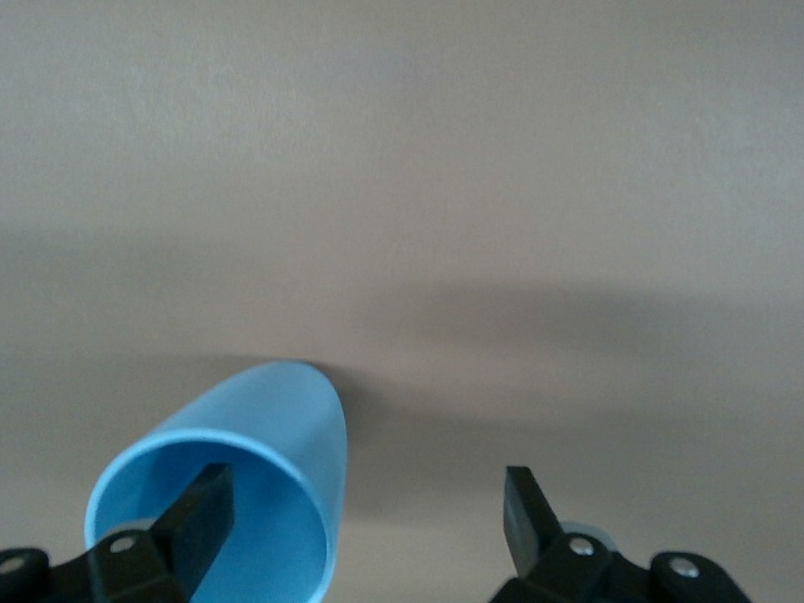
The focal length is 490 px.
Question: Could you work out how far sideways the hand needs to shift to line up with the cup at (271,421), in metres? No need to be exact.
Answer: 0.04 m to the left.

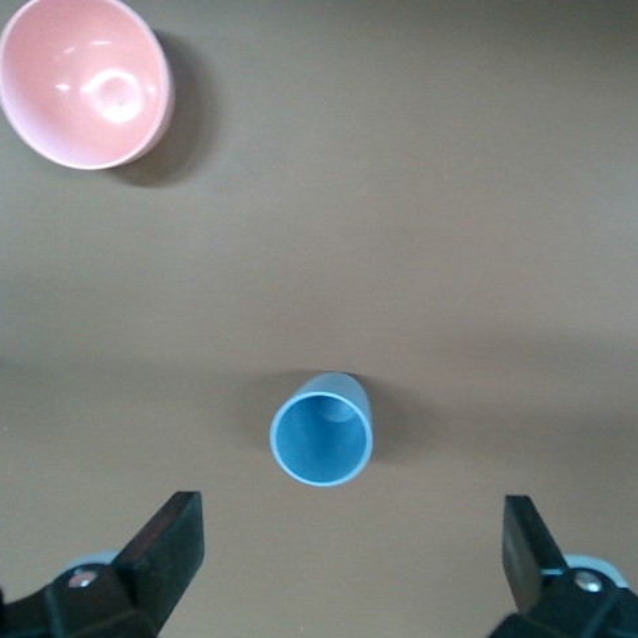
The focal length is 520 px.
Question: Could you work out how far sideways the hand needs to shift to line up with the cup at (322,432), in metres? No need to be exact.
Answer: 0.05 m to the left.

